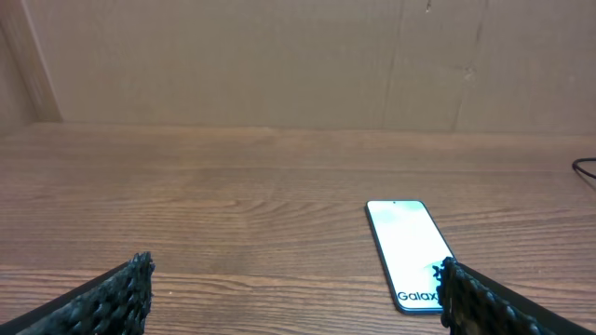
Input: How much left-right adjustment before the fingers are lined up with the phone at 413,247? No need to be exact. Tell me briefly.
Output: My estimate is 0.12 meters right.
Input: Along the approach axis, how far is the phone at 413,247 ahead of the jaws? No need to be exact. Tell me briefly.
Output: About 0.18 meters.
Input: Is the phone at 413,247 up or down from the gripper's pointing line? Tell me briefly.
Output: It's down.
